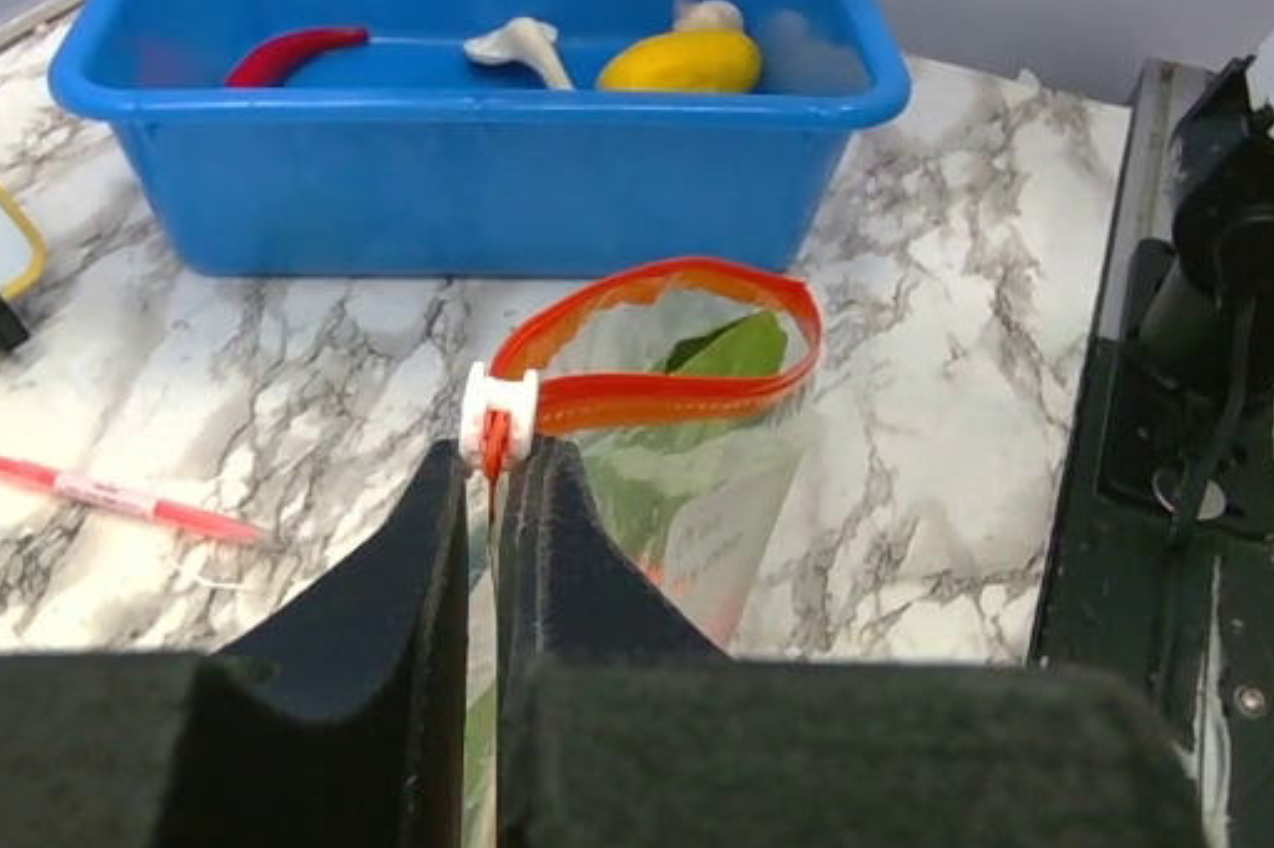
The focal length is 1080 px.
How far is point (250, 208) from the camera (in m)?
0.524
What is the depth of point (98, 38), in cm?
50.2
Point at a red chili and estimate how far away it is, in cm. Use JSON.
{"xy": [282, 53], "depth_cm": 69.0}
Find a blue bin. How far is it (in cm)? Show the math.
Position in the image: (407, 165)
Edges: (56, 57), (903, 65)
Apparent span = sqrt((903 - 56)^2 + (65 - 57)^2) = 847 px
Real span ≈ 38.8 cm
Depth = focal length * real span / apparent span = 1080 * 38.8 / 847 = 49.5 cm
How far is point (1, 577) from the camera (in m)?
0.434
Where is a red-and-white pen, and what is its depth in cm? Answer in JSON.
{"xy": [71, 485], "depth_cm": 46.0}
